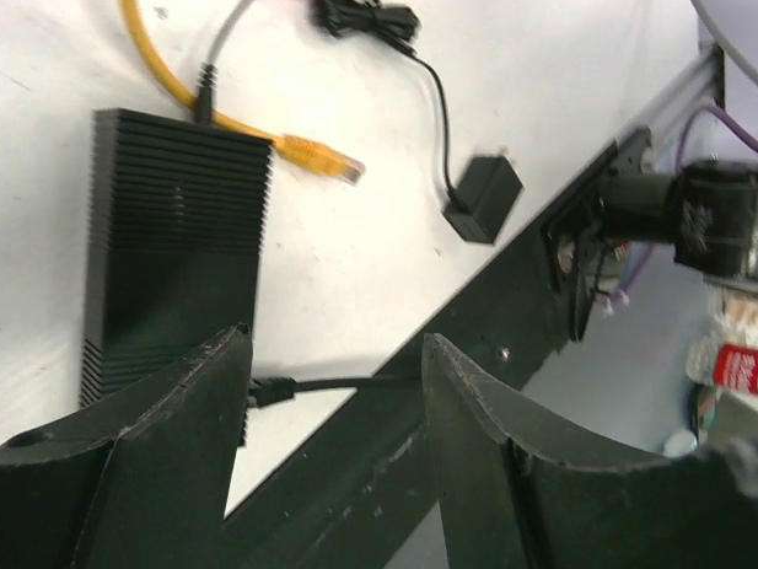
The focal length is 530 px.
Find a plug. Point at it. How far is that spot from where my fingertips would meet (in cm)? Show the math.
Where the fingertips would meet: at (333, 341), depth ≈ 14.9 cm
Plug: at (490, 187), depth ≈ 33.6 cm
Forward = object depth - fingertip depth = 33.6 - 14.9 = 18.7 cm
Right of the fingertips ≈ 9.3 cm
Down from the fingertips ≈ -7.6 cm
Straight-line distance = sqrt(forward^2 + right^2 + down^2) = sqrt(18.7^2 + 9.3^2 + (-7.6)^2) = 22.2 cm
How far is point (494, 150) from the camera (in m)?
0.37
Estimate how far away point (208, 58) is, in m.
0.23
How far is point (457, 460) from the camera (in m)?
0.10
